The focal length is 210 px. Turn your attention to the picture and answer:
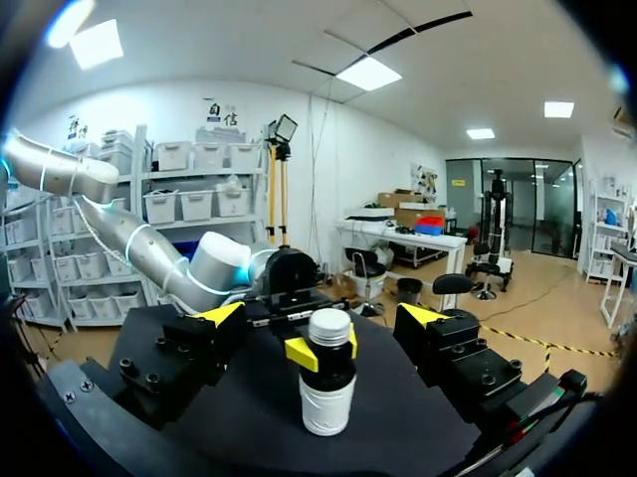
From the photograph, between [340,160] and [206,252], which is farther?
[340,160]

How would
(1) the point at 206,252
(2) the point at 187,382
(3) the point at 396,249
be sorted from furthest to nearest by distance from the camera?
(3) the point at 396,249 → (1) the point at 206,252 → (2) the point at 187,382

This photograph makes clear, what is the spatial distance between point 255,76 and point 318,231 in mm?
2123

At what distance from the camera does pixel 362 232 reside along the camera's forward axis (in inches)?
89.22

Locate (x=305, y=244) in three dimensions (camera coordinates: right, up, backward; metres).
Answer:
(-0.238, -0.072, -2.604)

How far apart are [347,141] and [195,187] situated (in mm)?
2092

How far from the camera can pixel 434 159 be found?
4.15 metres

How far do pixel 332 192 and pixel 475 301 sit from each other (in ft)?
7.37

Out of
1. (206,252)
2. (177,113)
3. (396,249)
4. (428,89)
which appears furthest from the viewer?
(396,249)

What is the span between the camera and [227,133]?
1902 mm

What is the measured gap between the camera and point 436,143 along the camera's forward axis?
3.99 meters

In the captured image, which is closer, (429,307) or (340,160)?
(429,307)

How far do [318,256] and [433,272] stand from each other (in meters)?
1.67

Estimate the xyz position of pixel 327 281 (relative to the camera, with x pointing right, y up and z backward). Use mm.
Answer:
(49, -560, -2724)

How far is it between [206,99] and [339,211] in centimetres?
223.5

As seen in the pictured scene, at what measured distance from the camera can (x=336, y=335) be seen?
0.591 feet

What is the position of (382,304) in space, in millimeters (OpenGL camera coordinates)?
(605, -679, -2044)

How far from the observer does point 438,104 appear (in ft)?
7.57

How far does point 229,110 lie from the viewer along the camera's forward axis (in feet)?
6.08

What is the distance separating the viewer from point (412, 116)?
113.52 inches

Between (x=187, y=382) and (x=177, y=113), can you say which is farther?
(x=177, y=113)

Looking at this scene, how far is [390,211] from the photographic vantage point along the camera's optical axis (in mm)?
2354

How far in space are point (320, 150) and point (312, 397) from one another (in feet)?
8.88
